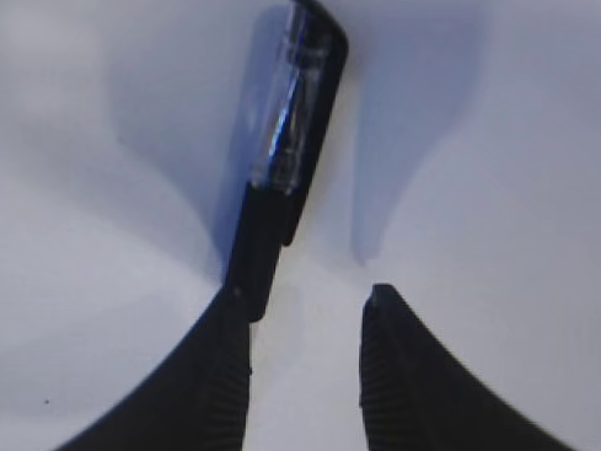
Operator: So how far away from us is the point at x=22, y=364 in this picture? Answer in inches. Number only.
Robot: 5.6
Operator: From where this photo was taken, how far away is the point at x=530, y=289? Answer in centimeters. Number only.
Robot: 14.5
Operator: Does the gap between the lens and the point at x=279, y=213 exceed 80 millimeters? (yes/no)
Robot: yes
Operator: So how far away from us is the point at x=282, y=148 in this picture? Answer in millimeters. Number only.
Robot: 118
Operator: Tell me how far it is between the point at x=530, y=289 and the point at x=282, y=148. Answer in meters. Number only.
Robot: 0.072
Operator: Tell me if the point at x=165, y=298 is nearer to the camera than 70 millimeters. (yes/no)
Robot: no
